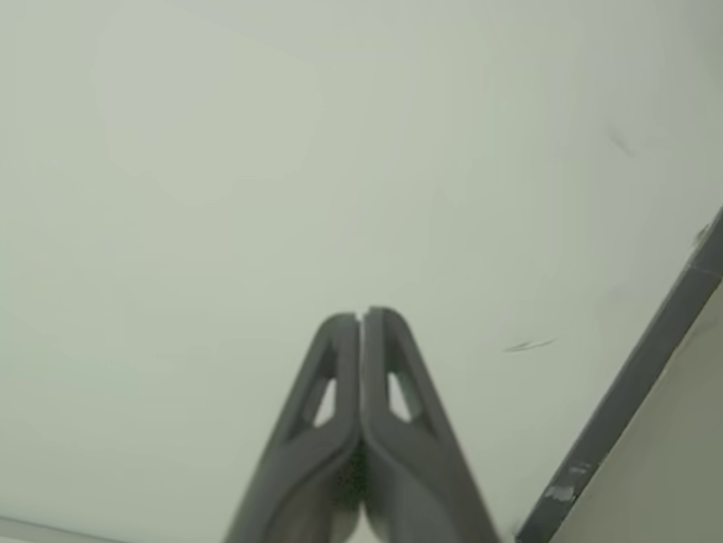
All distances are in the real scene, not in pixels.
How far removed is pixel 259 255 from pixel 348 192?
130mm

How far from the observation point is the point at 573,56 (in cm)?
78.6

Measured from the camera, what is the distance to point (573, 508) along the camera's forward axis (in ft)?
3.526

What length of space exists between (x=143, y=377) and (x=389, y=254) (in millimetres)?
368

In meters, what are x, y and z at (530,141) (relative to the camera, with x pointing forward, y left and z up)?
(0.825, -0.180, 0.140)

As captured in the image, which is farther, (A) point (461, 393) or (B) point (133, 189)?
(A) point (461, 393)

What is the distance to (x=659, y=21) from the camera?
77.5cm

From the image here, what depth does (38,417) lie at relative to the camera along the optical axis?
96.4cm

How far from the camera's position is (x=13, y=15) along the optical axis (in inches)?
28.56

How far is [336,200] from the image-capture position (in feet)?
2.763

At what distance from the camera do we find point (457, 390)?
3.206 ft

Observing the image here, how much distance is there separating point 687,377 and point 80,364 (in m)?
0.779

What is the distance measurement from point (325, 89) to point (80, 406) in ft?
1.763

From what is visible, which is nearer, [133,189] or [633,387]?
[133,189]

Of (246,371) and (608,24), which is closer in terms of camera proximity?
(608,24)

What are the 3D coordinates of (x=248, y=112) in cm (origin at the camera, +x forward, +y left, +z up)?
(78.9, 12.4, 16.8)

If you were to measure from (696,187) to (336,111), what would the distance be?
420mm

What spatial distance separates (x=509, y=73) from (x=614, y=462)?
0.556 m

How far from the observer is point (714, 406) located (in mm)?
856

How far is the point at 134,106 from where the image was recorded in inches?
30.60

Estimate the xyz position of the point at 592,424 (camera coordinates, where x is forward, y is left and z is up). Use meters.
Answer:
(1.017, -0.322, -0.214)
